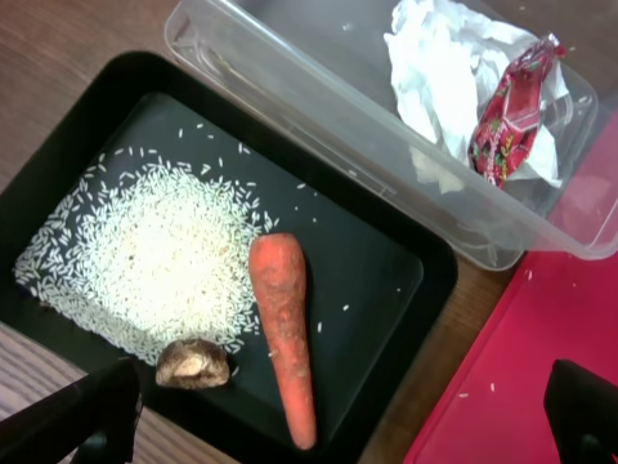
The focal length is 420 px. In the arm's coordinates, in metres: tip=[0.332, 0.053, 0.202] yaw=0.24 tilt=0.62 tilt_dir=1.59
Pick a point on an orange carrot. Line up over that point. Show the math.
Orange carrot: pixel (285, 328)
Going straight down, the gripper lands at: (301, 324)
Offset right in the picture ~ -0.011 m
Offset up in the picture ~ -0.002 m
Picture right, in the arm's axes = (cos(yaw), sin(yaw)) = (cos(0.24), sin(0.24)) = (0.971, 0.238)
Picture up, in the arm's axes = (-sin(yaw), cos(yaw)) = (-0.238, 0.971)
Move = offset right * picture right + offset up * picture up = -0.011 * (0.971, 0.238) + (-0.002) * (-0.238, 0.971) = (-0.010, -0.005) m
Goal = tip + move = (0.332, 0.053) + (-0.010, -0.005) = (0.322, 0.048) m
Length of the move = sqrt((-0.010)**2 + (-0.005)**2) = 0.011 m
Lined up before moving (within 0.02 m)? 0.011 < 0.02, so yes
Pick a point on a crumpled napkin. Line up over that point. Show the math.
Crumpled napkin: pixel (451, 71)
Going straight down, the gripper lands at: (301, 324)
Offset right in the picture ~ 0.099 m
Offset up in the picture ~ 0.177 m
Picture right, in the arm's axes = (cos(yaw), sin(yaw)) = (cos(0.24), sin(0.24)) = (0.971, 0.238)
Picture up, in the arm's axes = (-sin(yaw), cos(yaw)) = (-0.238, 0.971)
Move = offset right * picture right + offset up * picture up = 0.099 * (0.971, 0.238) + 0.177 * (-0.238, 0.971) = (0.054, 0.195) m
Goal = tip + move = (0.332, 0.053) + (0.054, 0.195) = (0.386, 0.248) m
Length of the move = sqrt(0.054**2 + 0.195**2) = 0.202 m
Lined up before moving (within 0.02 m)? 0.202 >= 0.02, so no
